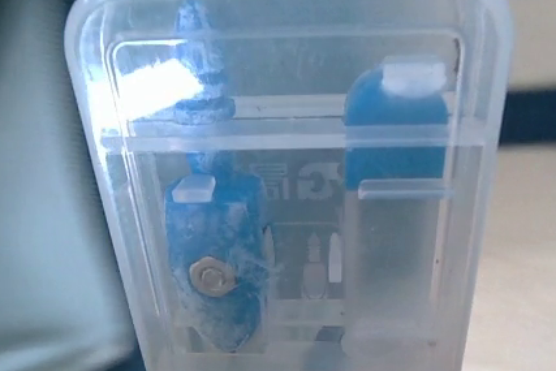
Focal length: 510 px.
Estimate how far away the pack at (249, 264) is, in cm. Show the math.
Real size ≈ 4.9 cm
Endpoints: (119, 264), (477, 264)
Apparent size = 477 - 119 = 358 px
Depth = focal length * real size / apparent size = 510 * 4.9 / 358 = 7.0 cm
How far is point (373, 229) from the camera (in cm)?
6.6
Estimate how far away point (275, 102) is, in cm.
6.1
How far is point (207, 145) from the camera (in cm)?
6.2
